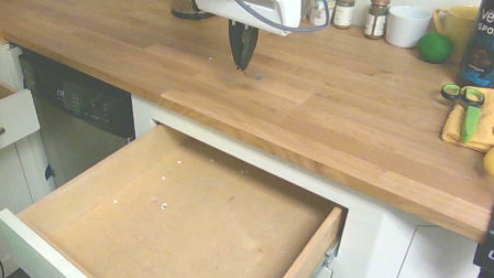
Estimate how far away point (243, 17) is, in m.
0.721
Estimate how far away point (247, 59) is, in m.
0.773
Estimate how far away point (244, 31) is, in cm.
74.3
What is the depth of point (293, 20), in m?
0.668
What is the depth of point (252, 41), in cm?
75.4
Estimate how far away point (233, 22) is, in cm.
75.1
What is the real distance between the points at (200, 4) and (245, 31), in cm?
10.0
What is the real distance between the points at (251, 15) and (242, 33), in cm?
4.7
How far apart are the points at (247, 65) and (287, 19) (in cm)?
14.5
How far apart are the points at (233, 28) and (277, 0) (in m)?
0.116
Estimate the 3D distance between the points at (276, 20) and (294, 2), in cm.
3.9
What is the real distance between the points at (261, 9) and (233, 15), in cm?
6.0
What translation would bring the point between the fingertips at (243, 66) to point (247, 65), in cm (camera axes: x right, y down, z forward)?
0.5, -0.1, -1.2
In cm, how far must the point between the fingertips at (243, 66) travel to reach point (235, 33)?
6.9
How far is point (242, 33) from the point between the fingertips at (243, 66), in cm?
7.2
